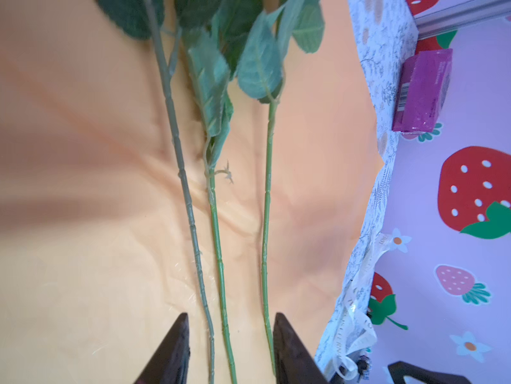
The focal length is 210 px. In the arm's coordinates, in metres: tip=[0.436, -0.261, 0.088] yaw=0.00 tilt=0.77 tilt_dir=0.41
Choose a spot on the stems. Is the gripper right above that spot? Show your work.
Stems: at (217, 233)
Spot straight below the gripper: (161, 266)
Error right in the image ≈ 0.045 m
Error up in the image ≈ 0.013 m
Image right, in the arm's axes = (cos(yaw), sin(yaw)) = (cos(0.00), sin(0.00)) = (1.000, 0.000)
Image up, in the arm's axes = (-sin(yaw), cos(yaw)) = (0.000, 1.000)
Move = error right × image right + error up × image up = 0.045 × (1.000, 0.000) + 0.013 × (0.000, 1.000) = (0.045, 0.013) m
Target = tip + move = (0.436, -0.261) + (0.045, 0.013) = (0.481, -0.248) m
Distance to move = √(0.045² + 0.013²) = 0.047 m
Lined up (within 0.02 m)? 0.047 ≥ 0.02, so no
